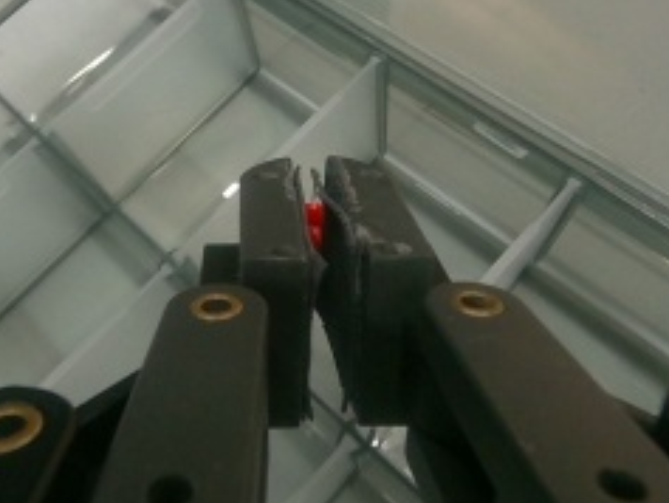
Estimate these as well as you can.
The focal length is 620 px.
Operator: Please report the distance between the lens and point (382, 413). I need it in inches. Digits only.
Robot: 3.2
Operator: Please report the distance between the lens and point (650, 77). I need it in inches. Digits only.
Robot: 6.9
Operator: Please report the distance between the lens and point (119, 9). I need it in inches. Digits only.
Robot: 7.3
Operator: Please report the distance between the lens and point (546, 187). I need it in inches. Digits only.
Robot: 6.5
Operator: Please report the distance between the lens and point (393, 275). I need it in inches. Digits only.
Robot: 3.1
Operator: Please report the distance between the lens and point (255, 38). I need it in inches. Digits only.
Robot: 6.9
